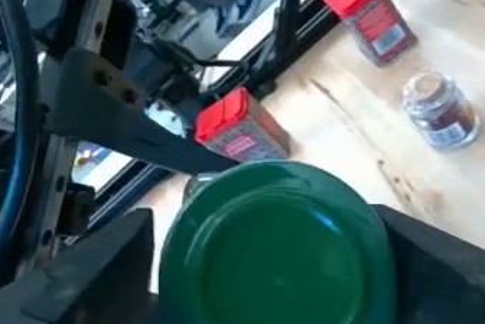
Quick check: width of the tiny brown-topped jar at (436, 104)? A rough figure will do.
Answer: Looks like 4 cm.
